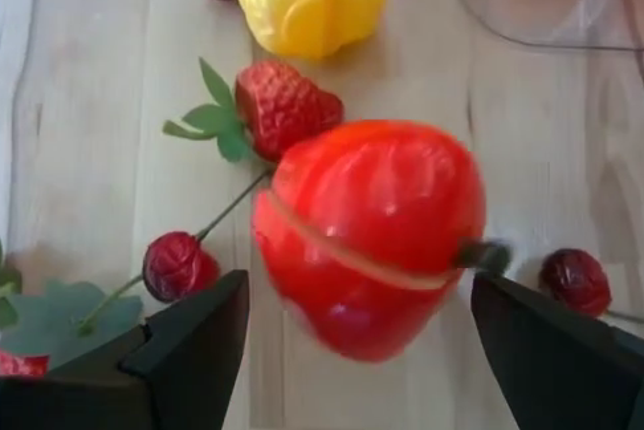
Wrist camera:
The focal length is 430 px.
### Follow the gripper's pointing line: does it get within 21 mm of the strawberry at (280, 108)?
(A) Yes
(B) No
B

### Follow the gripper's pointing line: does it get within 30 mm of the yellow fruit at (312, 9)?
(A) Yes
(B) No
B

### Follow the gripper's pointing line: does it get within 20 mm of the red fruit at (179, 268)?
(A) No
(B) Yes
A

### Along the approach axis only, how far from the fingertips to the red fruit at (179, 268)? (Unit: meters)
0.021 m

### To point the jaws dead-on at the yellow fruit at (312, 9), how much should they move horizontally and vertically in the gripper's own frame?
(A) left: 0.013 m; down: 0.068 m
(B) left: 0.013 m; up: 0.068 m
B

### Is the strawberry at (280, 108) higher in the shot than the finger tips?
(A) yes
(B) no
A

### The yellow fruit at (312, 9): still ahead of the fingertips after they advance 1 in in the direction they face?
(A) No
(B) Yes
B

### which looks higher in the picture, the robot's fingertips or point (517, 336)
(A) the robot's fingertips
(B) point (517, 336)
A

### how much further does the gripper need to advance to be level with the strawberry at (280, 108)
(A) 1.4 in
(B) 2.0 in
A

